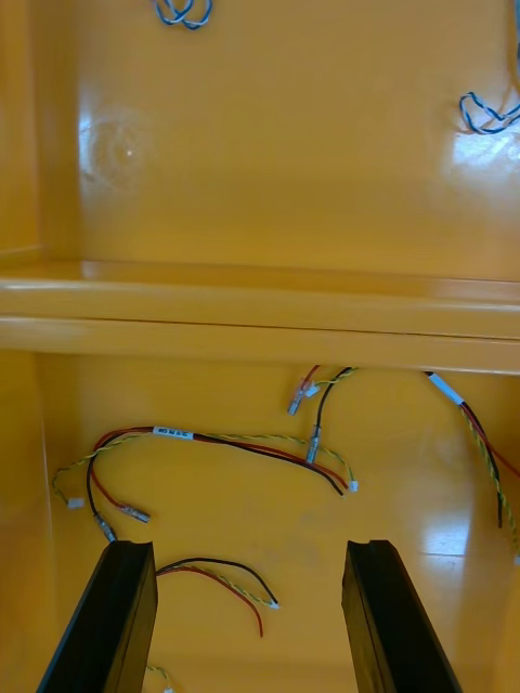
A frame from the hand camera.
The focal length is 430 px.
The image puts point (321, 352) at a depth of 6.9 inches.
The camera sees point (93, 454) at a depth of 9.9 inches.
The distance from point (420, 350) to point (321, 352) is 1.6 inches.
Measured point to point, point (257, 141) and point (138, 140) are 2.4 inches apart.
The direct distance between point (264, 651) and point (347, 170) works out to 12.2 inches.
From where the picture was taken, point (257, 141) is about 8.5 inches away.
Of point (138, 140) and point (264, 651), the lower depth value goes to point (138, 140).
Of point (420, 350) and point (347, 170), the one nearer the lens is point (420, 350).
